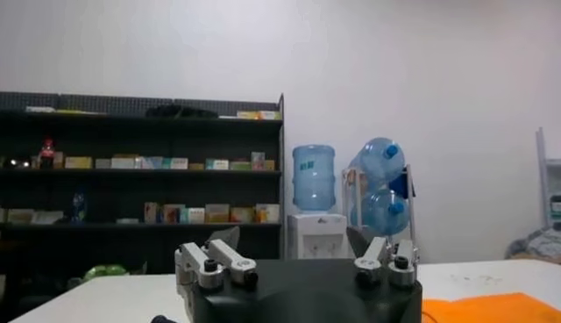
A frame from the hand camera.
Prompt: Quick one: depth of pixel (423, 157), in meters?
Response: 2.18 meters

Prompt: Quick one: depth of pixel (451, 186), in meters?
Response: 2.19 meters

Prompt: Quick one: depth of pixel (476, 223), in meters?
Response: 2.18 meters

Prompt: Quick one: depth of pixel (213, 147), in meters?
Response: 1.95 meters

